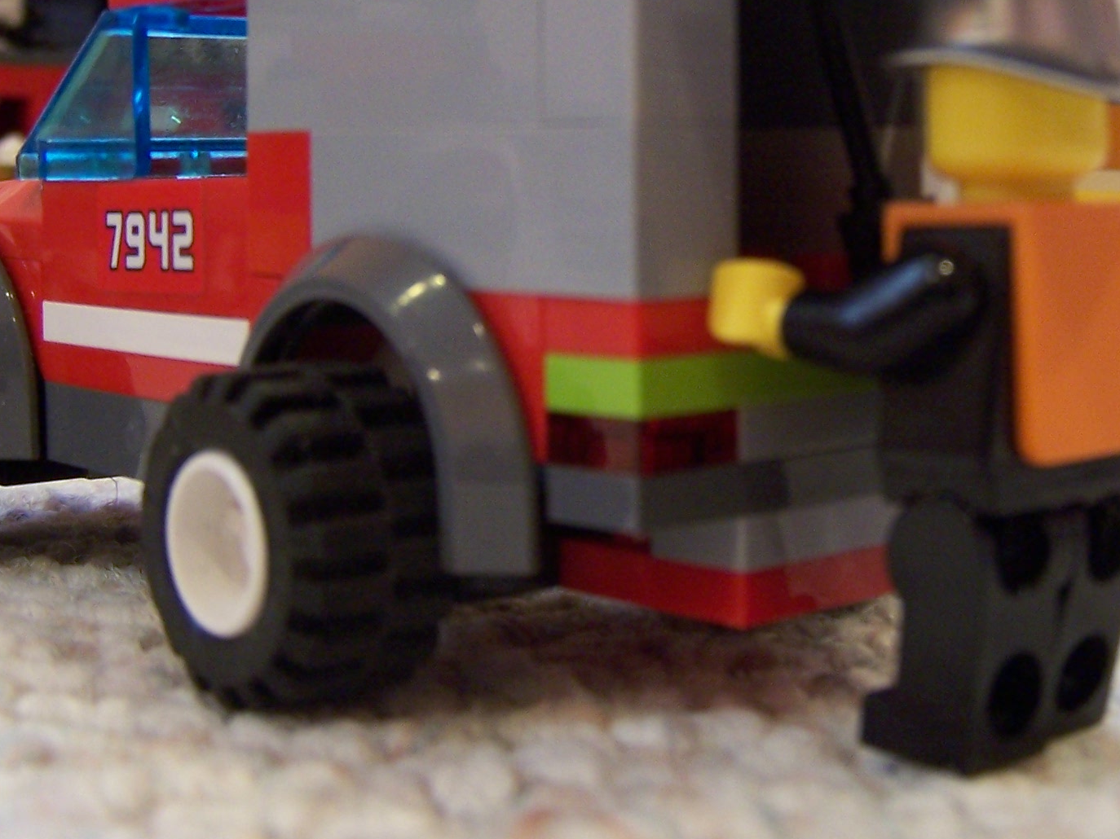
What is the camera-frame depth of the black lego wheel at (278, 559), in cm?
12.5
